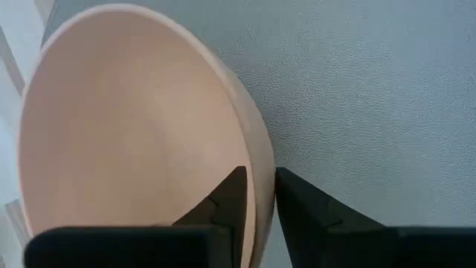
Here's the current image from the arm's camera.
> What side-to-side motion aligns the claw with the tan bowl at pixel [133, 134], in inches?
The arm's lateral step to align the jaws with the tan bowl at pixel [133, 134] is 3.2 inches left.
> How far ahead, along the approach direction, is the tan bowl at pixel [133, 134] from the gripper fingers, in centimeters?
Along the tool axis, the tan bowl at pixel [133, 134] sits beyond the tool tip by 5.2 centimeters.
